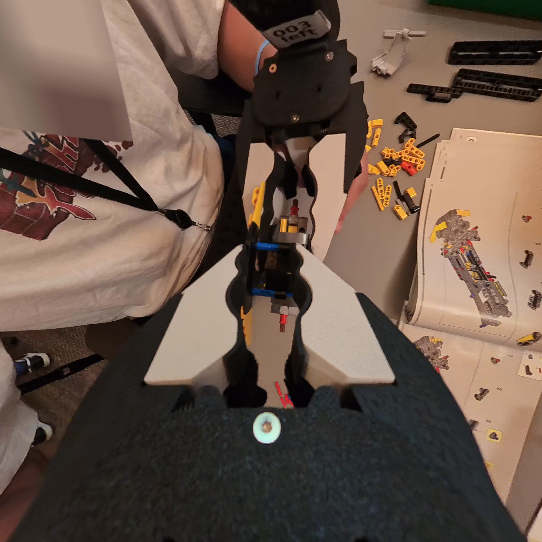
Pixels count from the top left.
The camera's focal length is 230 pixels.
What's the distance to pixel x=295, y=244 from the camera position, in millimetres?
132

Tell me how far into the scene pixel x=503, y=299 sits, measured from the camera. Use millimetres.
285

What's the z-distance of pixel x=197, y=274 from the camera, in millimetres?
463

